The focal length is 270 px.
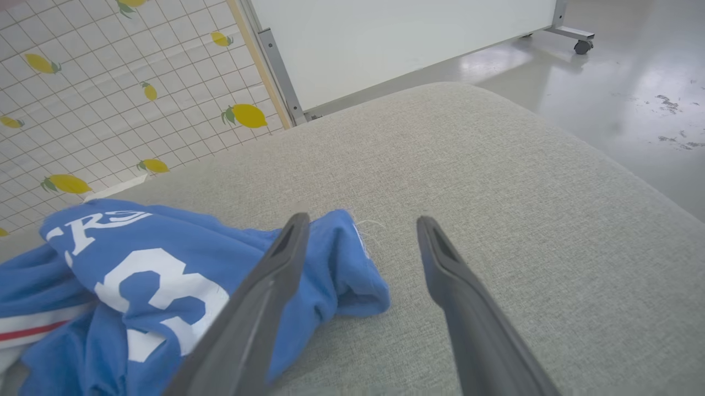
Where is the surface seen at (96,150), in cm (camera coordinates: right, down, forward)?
(-74.5, -12.9, 76.2)

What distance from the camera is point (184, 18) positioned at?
637 mm

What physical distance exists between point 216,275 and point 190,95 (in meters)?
0.755

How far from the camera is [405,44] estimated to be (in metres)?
1.018

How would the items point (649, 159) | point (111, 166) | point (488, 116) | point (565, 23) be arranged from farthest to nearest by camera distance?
point (565, 23) > point (111, 166) > point (649, 159) > point (488, 116)

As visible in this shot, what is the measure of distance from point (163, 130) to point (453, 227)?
0.879 m

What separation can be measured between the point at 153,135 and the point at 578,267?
981mm

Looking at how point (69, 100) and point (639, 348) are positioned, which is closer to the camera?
point (639, 348)

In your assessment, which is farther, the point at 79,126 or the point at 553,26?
the point at 553,26

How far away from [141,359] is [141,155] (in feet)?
2.863

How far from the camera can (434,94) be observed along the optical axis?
381mm

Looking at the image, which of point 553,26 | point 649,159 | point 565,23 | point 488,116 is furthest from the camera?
point 565,23

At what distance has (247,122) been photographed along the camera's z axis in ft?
2.776

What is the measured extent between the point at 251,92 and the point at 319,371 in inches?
31.57

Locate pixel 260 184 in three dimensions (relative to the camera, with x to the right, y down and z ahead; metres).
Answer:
(-0.101, -0.012, 0.295)

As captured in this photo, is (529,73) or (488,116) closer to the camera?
(488,116)

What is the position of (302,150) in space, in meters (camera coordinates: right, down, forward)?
(-0.061, -0.055, 0.332)

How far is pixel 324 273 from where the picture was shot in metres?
0.147

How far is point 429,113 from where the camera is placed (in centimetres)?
34.0

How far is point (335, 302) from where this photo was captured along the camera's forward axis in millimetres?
152

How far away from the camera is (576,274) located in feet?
0.572

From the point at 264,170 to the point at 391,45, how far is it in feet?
2.965

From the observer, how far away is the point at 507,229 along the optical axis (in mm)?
205
